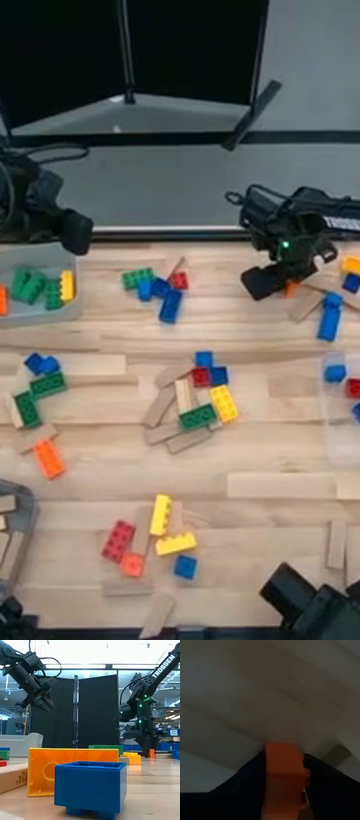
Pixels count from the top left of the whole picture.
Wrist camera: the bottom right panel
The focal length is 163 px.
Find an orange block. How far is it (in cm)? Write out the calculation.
Location: (283, 775)
Opposite edges: (266, 780), (306, 783)
Span in pixels = √((306 - 266)² + (783 - 780)²) = 40 px
Physical span ≈ 2.0 cm
Depth = focal length × physical span / span in pixels = 163 × 2.0 / 40 = 8.2 cm
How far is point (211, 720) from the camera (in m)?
0.10
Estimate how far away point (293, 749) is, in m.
0.10
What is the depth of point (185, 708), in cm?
9.3
